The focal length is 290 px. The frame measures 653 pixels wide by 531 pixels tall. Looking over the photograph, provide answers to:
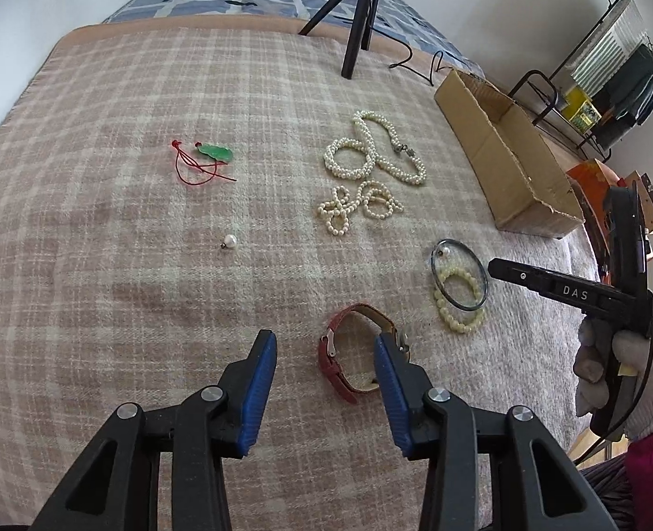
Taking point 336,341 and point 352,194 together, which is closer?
point 336,341

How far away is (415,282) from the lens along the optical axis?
8.88 inches

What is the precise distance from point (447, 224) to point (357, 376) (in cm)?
16.9

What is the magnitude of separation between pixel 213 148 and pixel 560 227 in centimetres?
40.3

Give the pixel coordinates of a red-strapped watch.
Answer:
[346,374]

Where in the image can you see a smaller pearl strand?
(355,204)

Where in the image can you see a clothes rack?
(604, 77)

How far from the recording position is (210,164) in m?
0.21

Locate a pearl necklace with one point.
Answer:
[369, 150]

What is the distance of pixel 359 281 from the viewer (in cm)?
21.0

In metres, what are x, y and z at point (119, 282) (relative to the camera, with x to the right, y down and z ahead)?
(-0.135, 0.011, 0.155)

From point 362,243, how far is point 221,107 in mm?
190

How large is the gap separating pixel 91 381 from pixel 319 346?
0.503 feet

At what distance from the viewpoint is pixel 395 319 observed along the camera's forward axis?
207mm

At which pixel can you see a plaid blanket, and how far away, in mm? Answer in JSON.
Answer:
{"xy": [87, 261], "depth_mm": 150}

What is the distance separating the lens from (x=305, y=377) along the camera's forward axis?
0.571ft

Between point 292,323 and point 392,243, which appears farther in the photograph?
point 392,243

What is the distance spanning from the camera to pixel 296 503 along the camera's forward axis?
0.452 feet

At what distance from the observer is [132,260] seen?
0.16 m

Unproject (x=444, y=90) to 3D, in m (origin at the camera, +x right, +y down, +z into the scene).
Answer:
(0.176, -0.261, 0.349)

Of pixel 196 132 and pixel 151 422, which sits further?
pixel 196 132

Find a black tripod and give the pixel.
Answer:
[357,16]

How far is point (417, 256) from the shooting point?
235 mm
